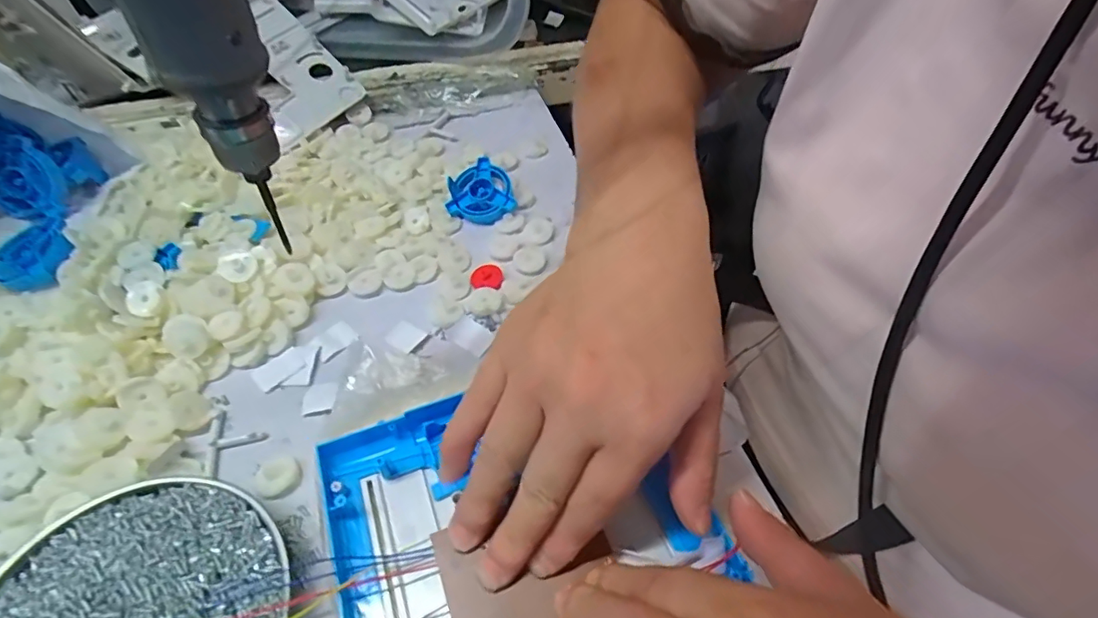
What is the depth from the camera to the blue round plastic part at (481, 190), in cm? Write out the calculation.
Edges: (445, 204), (517, 204)
True size parallel to the image plane ≈ 5.7 cm
Size in pixels = 517 − 445 = 72 px
Focal length ≈ 540 px
Depth = focal length × true size / size in pixels = 540 × 5.7 / 72 = 42.8 cm
